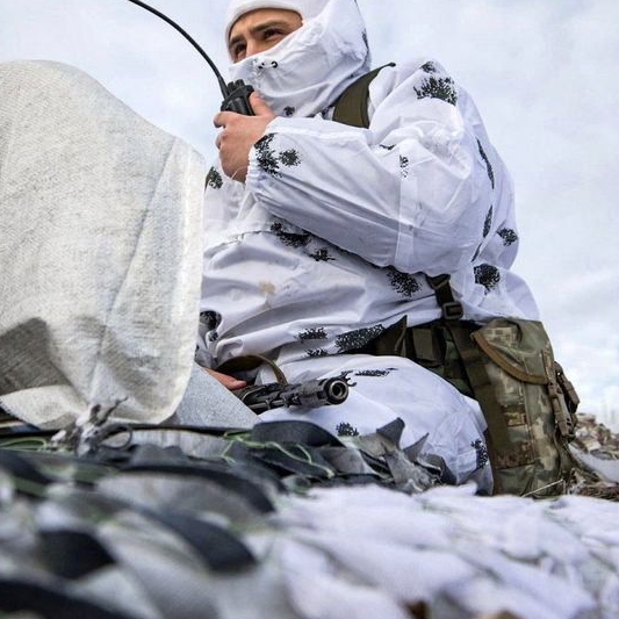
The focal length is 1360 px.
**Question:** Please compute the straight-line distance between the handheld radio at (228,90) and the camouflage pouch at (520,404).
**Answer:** 0.80 meters

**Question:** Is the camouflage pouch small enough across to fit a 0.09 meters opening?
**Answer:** No

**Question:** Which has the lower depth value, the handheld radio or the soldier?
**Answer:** The soldier

